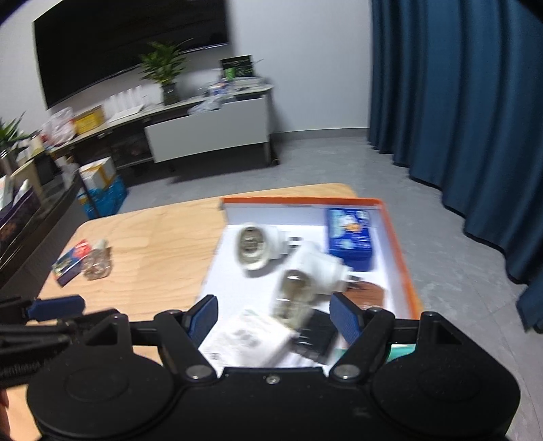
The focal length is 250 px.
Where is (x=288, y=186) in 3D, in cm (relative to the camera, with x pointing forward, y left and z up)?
(124.8, -7.4, 26.2)

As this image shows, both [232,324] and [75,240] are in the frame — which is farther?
[75,240]

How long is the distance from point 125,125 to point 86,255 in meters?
1.197

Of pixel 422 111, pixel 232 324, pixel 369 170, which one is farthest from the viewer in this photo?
pixel 369 170

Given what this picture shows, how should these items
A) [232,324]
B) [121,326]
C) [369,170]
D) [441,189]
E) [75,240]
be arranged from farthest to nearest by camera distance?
[369,170] → [441,189] → [75,240] → [232,324] → [121,326]

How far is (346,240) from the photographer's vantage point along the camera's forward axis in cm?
29.5

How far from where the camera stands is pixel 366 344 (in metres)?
0.067

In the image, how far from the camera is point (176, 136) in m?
1.130

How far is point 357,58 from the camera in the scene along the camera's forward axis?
4.271ft

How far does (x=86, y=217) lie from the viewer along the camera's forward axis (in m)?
0.690

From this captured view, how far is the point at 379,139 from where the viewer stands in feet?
4.774

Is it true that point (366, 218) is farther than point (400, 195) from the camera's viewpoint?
No

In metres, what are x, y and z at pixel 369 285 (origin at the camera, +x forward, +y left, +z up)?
(0.272, -0.109, -0.054)

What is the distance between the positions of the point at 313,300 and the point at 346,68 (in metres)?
1.688

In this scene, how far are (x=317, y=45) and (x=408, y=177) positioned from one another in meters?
1.011

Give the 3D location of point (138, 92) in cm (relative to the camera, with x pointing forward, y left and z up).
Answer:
(124.6, 87.1, 94.1)

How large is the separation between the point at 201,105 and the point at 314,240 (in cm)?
109.4

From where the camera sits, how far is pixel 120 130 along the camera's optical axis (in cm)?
117.7

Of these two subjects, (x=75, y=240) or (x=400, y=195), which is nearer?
(x=75, y=240)

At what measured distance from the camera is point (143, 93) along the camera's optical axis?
128.1cm

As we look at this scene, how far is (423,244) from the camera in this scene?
0.862 metres

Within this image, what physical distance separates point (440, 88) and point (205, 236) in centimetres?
121.8

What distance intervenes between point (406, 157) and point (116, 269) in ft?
4.981
